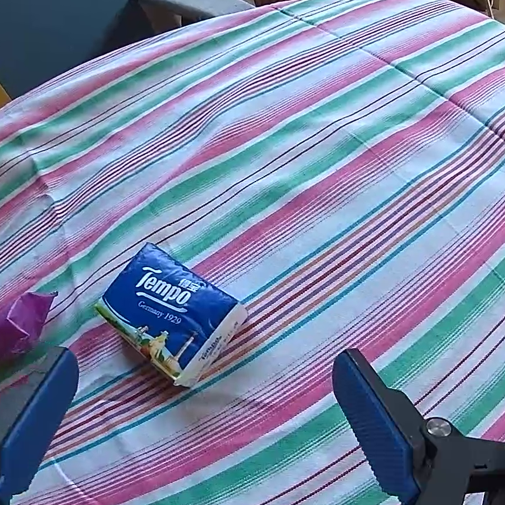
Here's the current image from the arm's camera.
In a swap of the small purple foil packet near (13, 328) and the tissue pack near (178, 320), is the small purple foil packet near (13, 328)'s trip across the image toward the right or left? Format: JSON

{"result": "right"}

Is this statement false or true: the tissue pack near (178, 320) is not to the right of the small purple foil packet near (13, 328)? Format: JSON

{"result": "false"}

